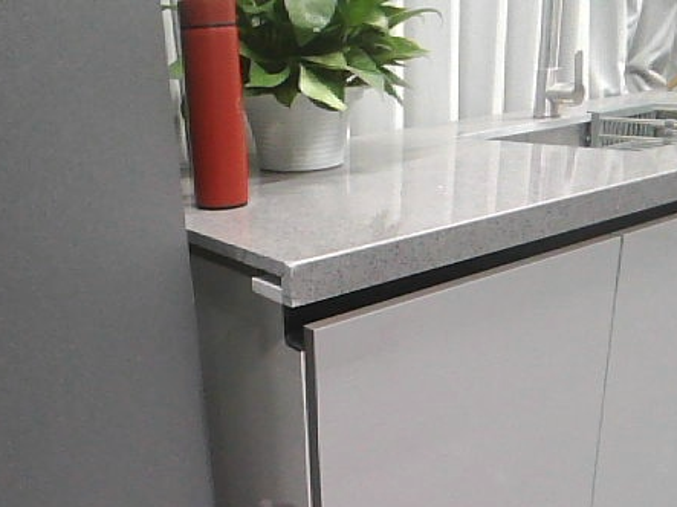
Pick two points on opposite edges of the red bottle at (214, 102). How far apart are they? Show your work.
True span ≈ 7.1 cm
Endpoints: (186, 105), (241, 101)
Span in the image = √((241 − 186)² + (105 − 101)²) = 55 px
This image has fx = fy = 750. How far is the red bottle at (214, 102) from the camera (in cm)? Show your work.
Distance = focal length × true span / span in the image = 750 × 7.1 / 55 = 96.8 cm
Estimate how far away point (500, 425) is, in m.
0.995
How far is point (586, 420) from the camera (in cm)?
111.5
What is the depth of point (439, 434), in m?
0.927
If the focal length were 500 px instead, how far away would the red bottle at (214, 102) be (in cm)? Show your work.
Distance = focal length × true span / span in the image = 500 × 7.1 / 55 = 64.5 cm
